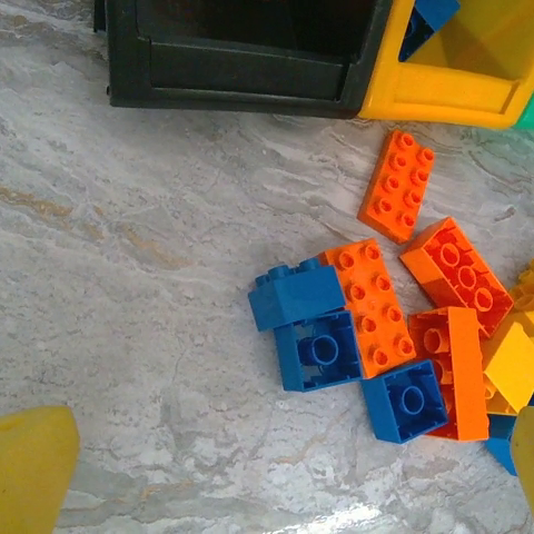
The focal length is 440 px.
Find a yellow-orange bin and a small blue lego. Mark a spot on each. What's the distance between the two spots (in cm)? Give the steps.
Yellow-orange bin: at (474, 75), depth ~ 24.5 cm
Small blue lego: at (318, 353), depth ~ 19.8 cm
Offset in the image plane ~ 17.4 cm
Depth offset = 24.5 - 19.8 = 4.7 cm
Straight-line distance = sqrt(offset in the image plane**2 + depth offset**2) = sqrt(17.4**2 + 4.7**2) = 18.0 cm
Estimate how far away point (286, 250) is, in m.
0.222
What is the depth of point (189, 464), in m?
0.180
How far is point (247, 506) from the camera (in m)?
0.185
